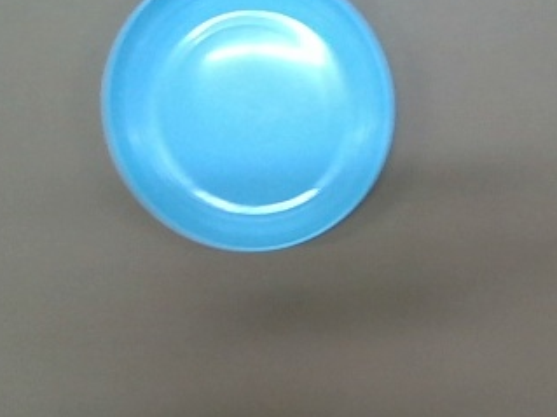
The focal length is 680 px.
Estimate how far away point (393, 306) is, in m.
0.527
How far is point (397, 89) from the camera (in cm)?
48.7
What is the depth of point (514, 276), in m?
0.524
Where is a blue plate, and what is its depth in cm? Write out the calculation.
Position in the image: (247, 84)
Opposite edges: (103, 105), (393, 105)
Apparent size = 393 - 103 = 290 px
Physical size: about 20.0 cm
Depth = focal length * physical size / apparent size = 680 * 20.0 / 290 = 46.9 cm
